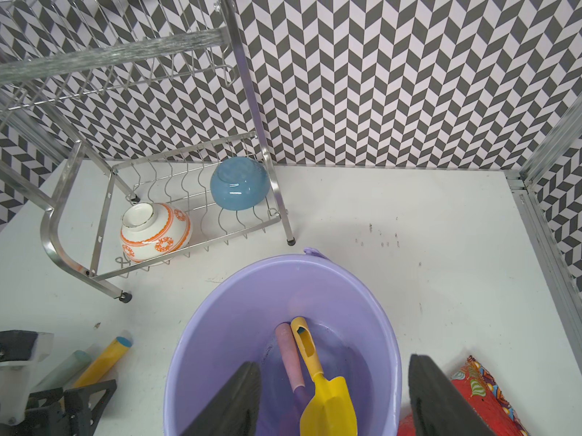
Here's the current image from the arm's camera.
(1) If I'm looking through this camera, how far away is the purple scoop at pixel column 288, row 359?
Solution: 33.0 cm
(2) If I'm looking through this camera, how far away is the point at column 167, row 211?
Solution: 45.4 cm
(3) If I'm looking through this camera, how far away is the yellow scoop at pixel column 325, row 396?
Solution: 28.0 cm
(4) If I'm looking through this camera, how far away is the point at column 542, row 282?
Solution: 37.7 cm
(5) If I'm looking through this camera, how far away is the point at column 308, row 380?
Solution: 32.7 cm
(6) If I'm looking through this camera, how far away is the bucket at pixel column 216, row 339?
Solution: 27.1 cm
